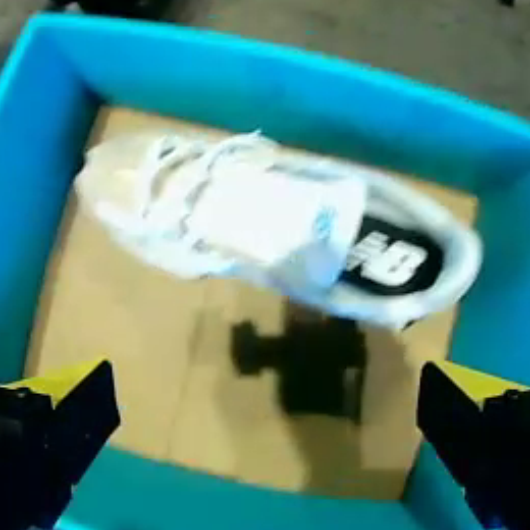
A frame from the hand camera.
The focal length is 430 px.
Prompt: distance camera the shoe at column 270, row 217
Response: Somewhere near 246 millimeters.

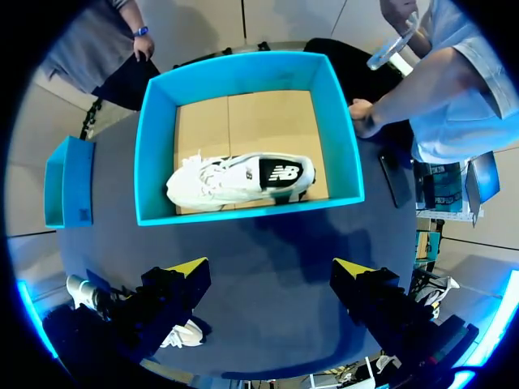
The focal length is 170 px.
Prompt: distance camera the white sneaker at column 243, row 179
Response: Somewhere near 258 millimeters.

